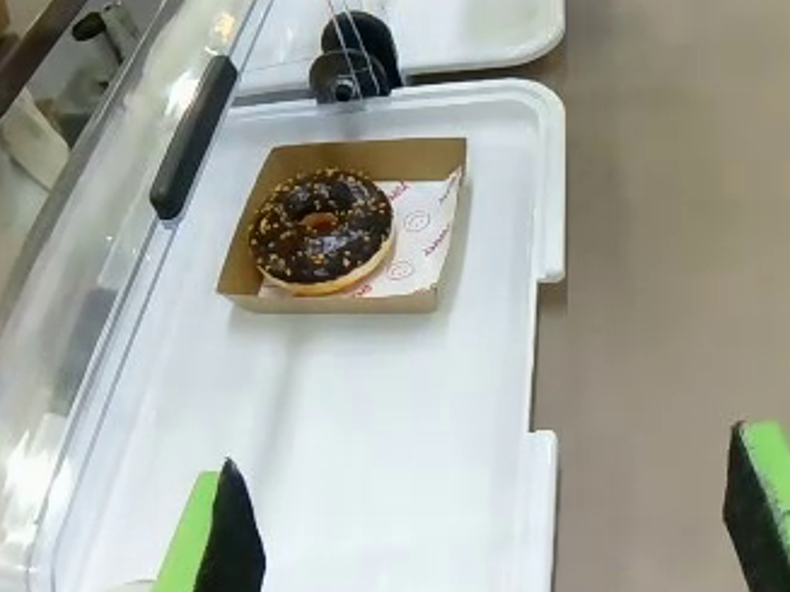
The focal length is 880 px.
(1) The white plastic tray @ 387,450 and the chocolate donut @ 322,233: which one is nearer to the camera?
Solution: the white plastic tray
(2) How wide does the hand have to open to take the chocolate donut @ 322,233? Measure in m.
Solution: 0.092 m
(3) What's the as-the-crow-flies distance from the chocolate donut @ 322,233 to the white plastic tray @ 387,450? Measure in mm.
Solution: 149 mm
